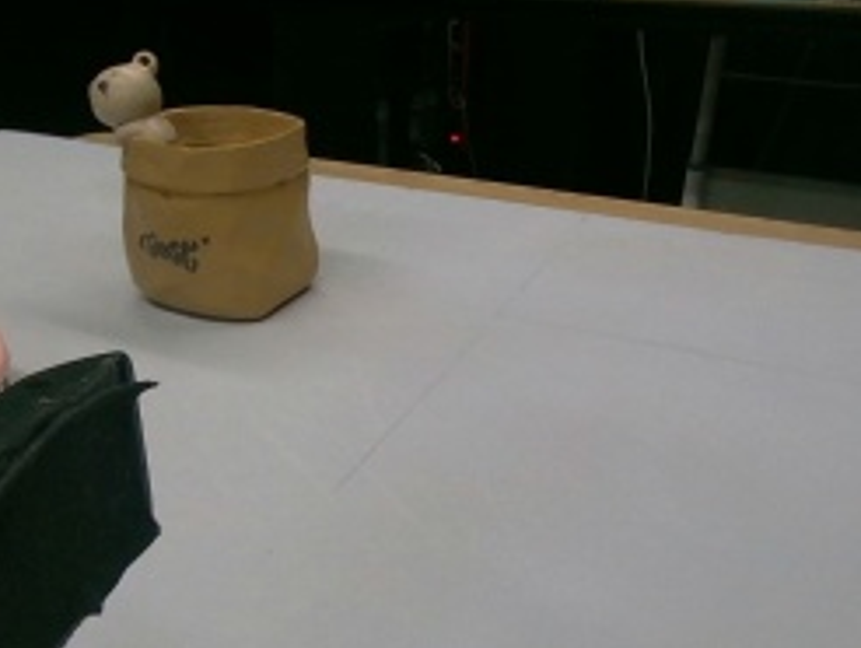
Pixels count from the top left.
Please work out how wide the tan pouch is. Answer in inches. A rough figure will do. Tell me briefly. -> The true width of the tan pouch is 3 inches.
